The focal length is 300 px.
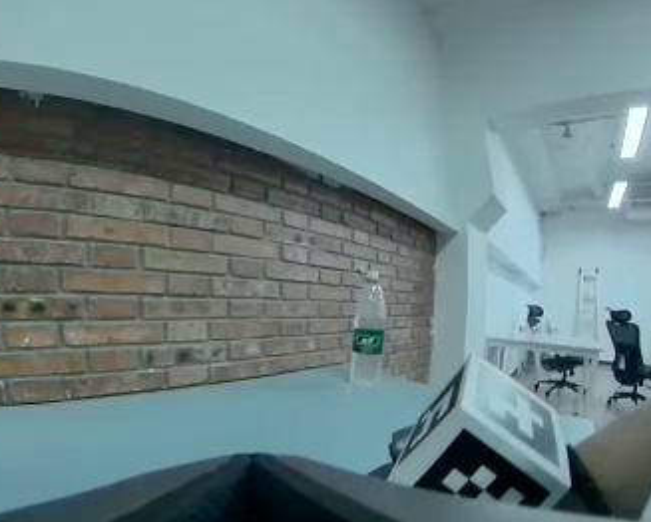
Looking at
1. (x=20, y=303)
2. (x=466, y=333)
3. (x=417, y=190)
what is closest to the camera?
(x=20, y=303)

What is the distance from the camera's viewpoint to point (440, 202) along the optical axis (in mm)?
1514

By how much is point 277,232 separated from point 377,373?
1.632 ft

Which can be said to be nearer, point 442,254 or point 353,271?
point 353,271

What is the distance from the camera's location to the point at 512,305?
11.167 feet

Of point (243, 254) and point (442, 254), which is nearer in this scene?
point (243, 254)

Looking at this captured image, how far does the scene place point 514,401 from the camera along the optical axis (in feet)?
0.475

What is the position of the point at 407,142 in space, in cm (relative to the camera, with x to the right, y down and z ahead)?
(35.5, -50.6, 129.3)

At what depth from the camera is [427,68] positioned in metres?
1.653

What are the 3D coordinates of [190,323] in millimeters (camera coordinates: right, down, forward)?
(-319, 145, 646)

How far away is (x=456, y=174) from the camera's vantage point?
169.9 cm

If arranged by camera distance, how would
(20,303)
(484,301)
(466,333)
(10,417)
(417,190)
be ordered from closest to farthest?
(10,417)
(20,303)
(417,190)
(466,333)
(484,301)

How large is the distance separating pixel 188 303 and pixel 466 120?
1.816 metres

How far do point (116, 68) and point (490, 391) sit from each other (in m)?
0.720

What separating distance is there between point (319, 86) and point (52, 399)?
108.2 cm

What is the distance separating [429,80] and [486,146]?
47.7 cm

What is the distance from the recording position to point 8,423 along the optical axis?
0.274 m

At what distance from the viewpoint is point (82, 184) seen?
49.2cm

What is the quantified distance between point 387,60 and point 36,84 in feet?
4.330

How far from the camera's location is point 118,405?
45.4 centimetres

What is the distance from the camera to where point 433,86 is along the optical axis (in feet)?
5.486

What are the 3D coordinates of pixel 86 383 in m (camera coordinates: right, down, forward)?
(-0.483, 0.241, 0.449)

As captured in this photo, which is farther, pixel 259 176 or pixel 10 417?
pixel 259 176
